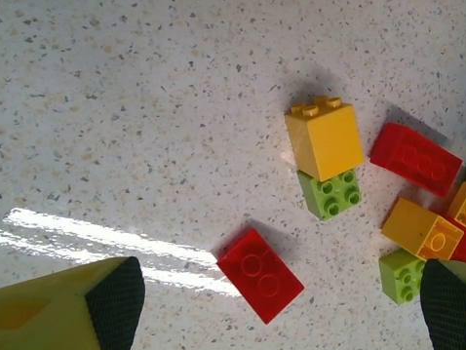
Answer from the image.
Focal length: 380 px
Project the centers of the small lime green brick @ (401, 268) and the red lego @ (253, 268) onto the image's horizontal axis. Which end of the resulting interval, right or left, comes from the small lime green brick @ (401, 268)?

Right

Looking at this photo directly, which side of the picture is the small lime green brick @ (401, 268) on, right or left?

Right

